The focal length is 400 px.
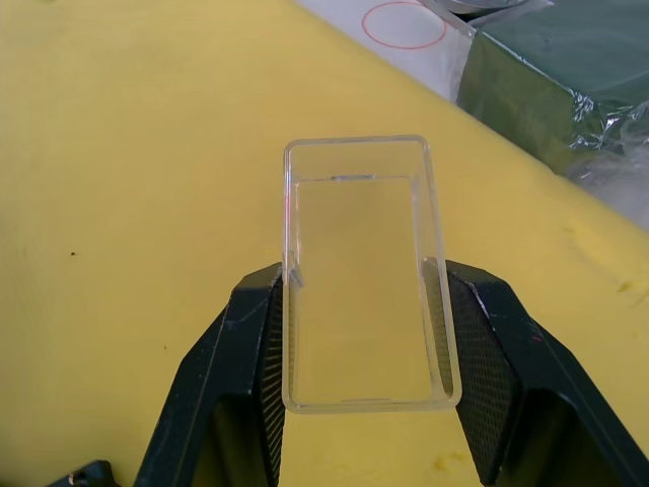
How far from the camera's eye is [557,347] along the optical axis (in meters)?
0.063

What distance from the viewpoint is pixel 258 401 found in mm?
60

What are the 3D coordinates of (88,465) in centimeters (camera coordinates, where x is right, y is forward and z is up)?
(-8.8, 14.8, -8.3)

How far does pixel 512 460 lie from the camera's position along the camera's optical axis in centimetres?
6.3

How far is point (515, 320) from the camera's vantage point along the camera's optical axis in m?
0.066

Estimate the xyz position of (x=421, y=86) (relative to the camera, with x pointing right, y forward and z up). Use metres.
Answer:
(0.067, 0.275, 0.108)

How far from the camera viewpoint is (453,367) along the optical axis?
78 millimetres

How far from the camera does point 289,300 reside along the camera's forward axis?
8.7 cm

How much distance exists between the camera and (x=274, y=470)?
0.068 meters

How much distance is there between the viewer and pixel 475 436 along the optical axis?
7.2 centimetres

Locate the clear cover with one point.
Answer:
[366, 275]
